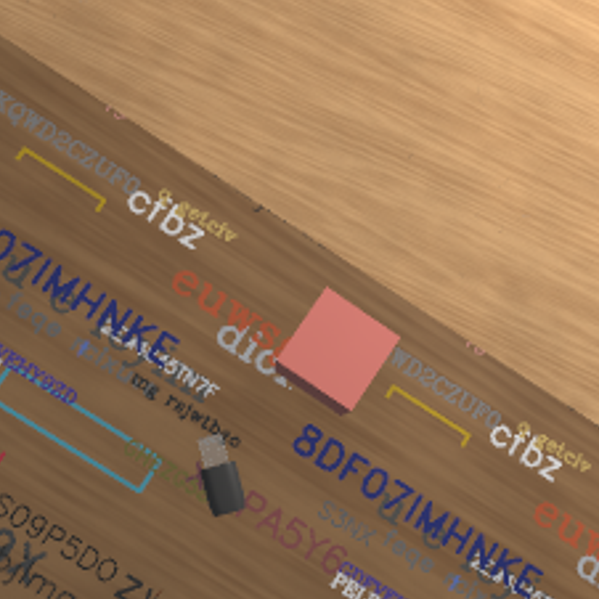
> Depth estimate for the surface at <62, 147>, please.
About 0.383 meters.
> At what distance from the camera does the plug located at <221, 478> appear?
About 0.337 meters.
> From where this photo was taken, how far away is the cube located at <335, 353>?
About 0.326 meters.
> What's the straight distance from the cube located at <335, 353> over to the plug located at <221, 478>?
About 0.083 meters.
